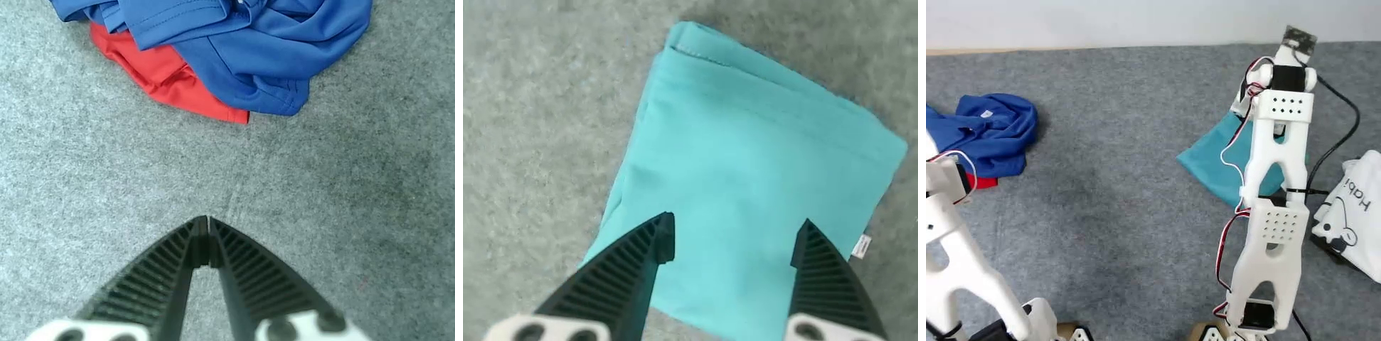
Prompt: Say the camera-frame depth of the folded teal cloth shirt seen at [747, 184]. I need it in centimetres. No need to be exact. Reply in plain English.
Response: Close to 20cm.

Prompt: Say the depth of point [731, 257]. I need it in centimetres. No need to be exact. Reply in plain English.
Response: Close to 21cm.

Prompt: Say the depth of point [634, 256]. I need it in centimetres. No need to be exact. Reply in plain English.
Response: Close to 11cm.

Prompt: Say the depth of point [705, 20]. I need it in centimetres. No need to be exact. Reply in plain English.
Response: Close to 20cm.

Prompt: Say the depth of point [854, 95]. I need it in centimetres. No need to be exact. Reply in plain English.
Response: Close to 19cm.

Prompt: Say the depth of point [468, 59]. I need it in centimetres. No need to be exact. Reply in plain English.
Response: Close to 22cm.

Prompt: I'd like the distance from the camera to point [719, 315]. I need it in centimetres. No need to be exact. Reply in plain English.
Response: Somewhere near 21cm.

